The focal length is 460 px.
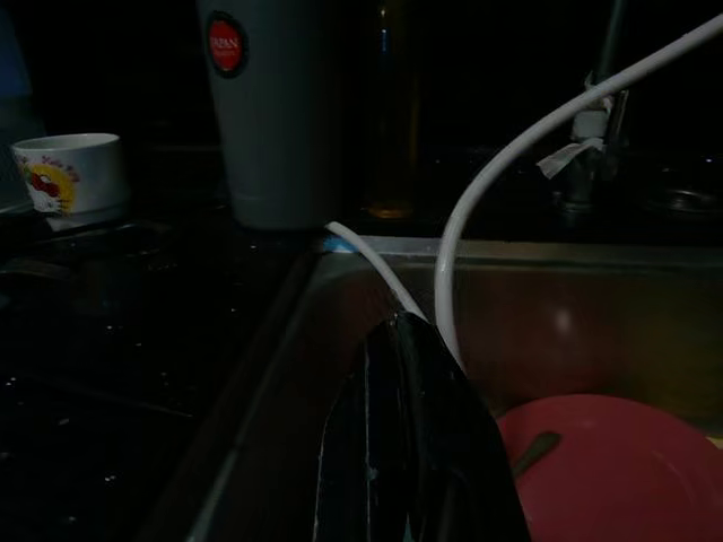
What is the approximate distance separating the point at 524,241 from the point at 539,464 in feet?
0.71

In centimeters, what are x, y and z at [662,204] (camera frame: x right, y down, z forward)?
(30.4, -6.1, 45.5)

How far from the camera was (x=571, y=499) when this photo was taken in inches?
15.49

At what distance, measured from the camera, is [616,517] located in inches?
14.37

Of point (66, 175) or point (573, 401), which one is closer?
point (66, 175)

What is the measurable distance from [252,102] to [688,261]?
0.42m

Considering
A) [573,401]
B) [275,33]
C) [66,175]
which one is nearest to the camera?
[275,33]

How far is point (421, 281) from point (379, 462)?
38.6cm

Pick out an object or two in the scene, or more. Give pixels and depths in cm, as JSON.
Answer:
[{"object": "pink plate", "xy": [617, 469], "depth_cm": 40.1}]

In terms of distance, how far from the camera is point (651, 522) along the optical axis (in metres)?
0.35

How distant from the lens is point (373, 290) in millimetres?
440

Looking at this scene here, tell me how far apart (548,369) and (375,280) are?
0.21 metres

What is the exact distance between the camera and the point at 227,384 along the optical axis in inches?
9.94

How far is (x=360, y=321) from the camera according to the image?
441mm

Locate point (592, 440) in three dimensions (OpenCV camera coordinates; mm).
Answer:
(222, 168, 433)

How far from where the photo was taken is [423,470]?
2.58 inches

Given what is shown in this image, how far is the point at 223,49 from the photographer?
1.214 ft

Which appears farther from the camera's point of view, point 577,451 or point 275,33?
point 577,451
